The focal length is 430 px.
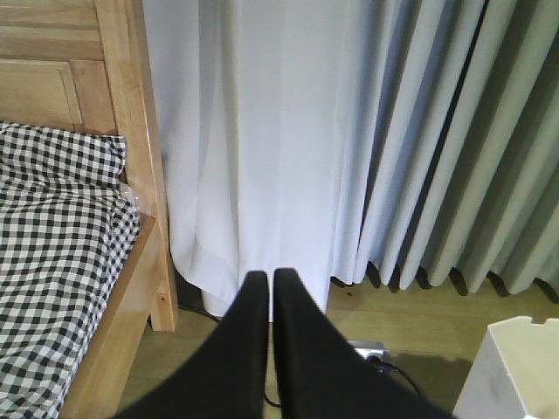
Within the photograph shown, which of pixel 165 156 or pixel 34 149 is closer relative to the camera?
pixel 34 149

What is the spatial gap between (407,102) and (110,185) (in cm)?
67.7

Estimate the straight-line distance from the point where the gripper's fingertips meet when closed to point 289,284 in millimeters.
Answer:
16

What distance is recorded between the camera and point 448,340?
123.5 centimetres

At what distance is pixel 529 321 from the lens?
2.291 ft

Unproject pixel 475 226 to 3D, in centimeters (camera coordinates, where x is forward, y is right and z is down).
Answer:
(128.7, 60.3, 10.6)

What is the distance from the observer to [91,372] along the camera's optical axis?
65.3 cm

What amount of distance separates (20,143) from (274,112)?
493mm

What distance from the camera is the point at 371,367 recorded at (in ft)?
0.241

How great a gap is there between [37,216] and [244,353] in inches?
29.14

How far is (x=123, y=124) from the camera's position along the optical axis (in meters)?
0.843

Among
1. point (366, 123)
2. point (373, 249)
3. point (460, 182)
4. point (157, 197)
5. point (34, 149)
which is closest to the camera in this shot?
point (34, 149)

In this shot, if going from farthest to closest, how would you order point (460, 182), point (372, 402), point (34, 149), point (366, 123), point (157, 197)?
point (460, 182) → point (366, 123) → point (157, 197) → point (34, 149) → point (372, 402)

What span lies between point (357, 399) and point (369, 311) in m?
1.318

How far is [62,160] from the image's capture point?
2.729 ft

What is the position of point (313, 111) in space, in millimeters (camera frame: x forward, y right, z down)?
(919, 90, -168)

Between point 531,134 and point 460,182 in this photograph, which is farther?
point 460,182

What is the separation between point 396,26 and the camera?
93.3 centimetres

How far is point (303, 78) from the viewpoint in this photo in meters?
0.889

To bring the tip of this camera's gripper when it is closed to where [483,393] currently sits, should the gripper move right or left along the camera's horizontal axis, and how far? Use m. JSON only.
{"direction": "right", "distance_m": 0.331}

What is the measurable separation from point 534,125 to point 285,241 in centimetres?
66.1

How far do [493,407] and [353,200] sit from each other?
0.607m

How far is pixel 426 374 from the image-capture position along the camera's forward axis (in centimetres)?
114.2

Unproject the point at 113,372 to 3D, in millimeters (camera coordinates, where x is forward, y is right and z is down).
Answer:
(742, -267, 309)

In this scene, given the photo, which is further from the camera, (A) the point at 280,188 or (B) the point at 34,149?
(A) the point at 280,188

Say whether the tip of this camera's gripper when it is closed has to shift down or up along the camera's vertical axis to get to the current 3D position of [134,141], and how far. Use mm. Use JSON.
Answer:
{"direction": "up", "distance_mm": 127}

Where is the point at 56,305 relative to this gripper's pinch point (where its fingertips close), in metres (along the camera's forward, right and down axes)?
(0.501, -0.304, 0.133)
